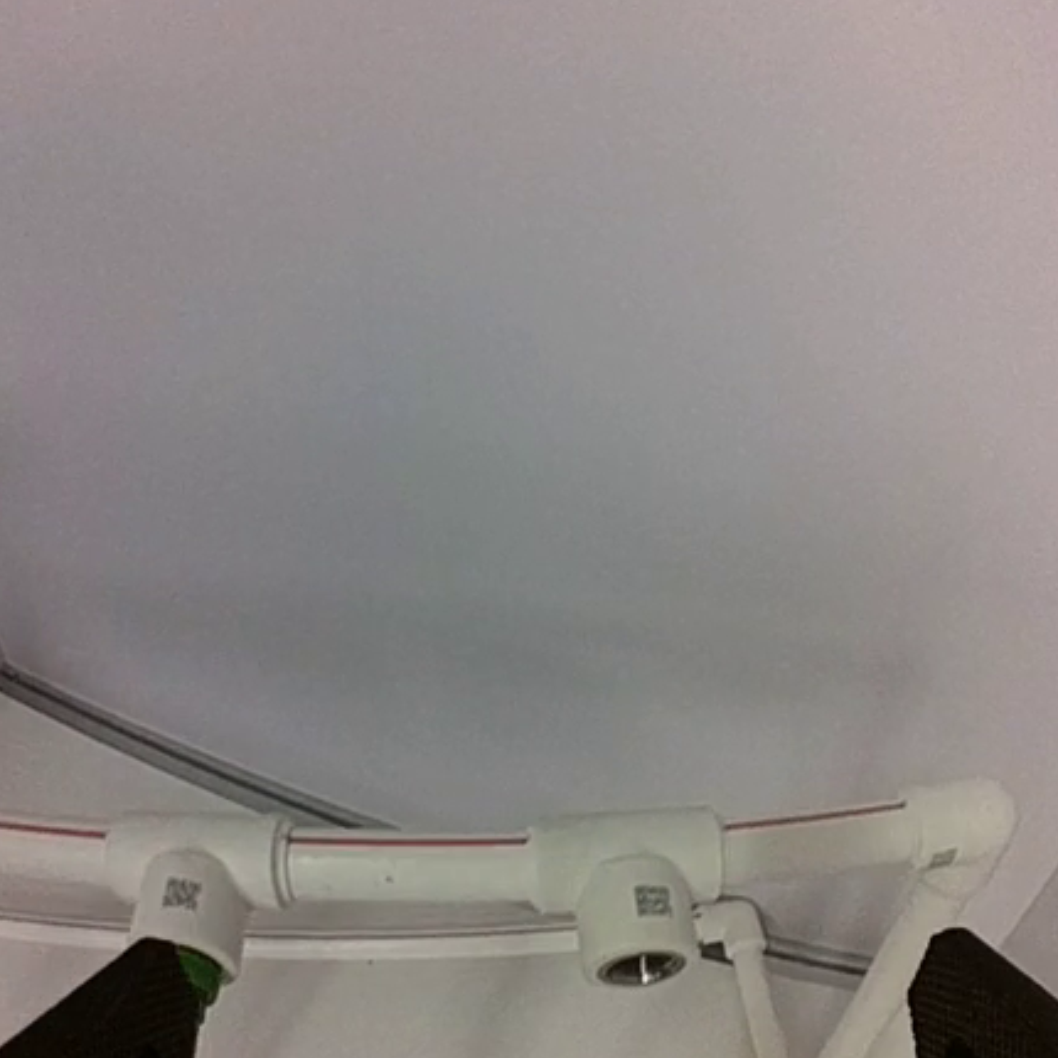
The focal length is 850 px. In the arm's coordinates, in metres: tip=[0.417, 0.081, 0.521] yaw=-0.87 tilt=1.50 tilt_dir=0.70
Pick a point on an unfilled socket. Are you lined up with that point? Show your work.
Unfilled socket: at (638, 965)
Spot straight below the gripper: below the image
Offset right in the image ≈ 0.029 m
Offset up in the image ≈ 0.090 m
Image right, in the arm's axes = (cos(yaw), sin(yaw)) = (cos(-0.87), sin(-0.87)) = (0.645, -0.764)
Image up, in the arm's axes = (-sin(yaw), cos(yaw)) = (0.764, 0.645)
Move = offset right * image right + offset up * image up = 0.029 * (0.645, -0.764) + 0.090 * (0.764, 0.645) = (0.087, 0.036) m
Goal = tip + move = (0.417, 0.081) + (0.087, 0.036) = (0.504, 0.117) m
Distance to move = sqrt(0.087^2 + 0.036^2) = 0.094 m
Lined up (within 0.02 m)? 0.094 >= 0.02, so no
